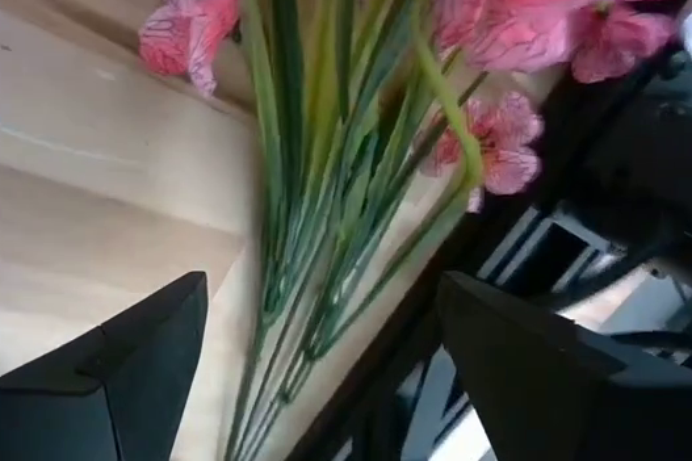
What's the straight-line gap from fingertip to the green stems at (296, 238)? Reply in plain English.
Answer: The separation between the fingertips and the green stems at (296, 238) measures 1.1 in.
